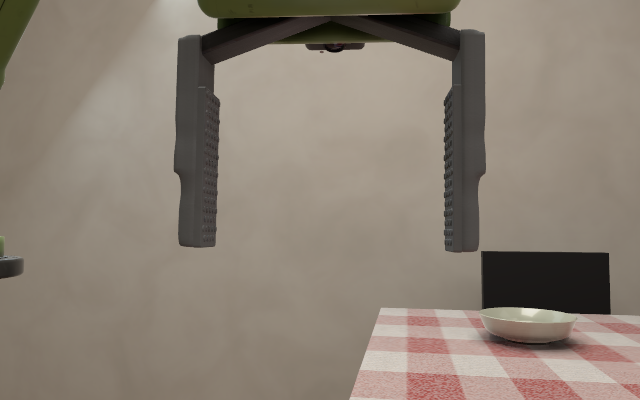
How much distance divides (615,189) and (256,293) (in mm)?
1608

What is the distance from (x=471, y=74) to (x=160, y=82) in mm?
2472

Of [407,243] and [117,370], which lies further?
[117,370]

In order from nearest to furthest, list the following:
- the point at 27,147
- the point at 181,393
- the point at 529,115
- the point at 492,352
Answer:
the point at 492,352 < the point at 529,115 < the point at 181,393 < the point at 27,147

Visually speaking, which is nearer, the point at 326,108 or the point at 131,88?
the point at 326,108

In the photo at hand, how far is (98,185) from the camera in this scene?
2494 mm

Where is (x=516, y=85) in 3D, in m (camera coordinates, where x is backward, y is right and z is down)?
(-2.184, 0.851, -0.496)

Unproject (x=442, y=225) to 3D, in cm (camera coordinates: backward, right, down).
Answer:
(-220.1, 53.5, 11.1)

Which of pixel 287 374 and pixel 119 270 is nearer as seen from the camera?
pixel 287 374

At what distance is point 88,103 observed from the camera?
2.532 m

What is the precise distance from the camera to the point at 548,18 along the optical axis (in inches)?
85.77

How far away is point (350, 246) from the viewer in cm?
226.3

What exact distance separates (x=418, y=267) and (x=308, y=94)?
0.932 meters

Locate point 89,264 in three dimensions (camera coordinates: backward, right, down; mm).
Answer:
(-2476, -1132, 317)

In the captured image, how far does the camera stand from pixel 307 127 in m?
2.331

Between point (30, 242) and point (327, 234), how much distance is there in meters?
1.515

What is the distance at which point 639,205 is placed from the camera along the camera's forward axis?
81.55 inches

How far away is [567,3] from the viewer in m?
2.169

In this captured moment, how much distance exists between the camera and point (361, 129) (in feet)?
7.505

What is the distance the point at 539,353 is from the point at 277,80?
5.900ft

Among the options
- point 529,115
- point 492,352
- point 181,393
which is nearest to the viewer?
point 492,352

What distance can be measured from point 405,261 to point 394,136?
55.8 centimetres

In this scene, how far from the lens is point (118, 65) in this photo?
8.256ft
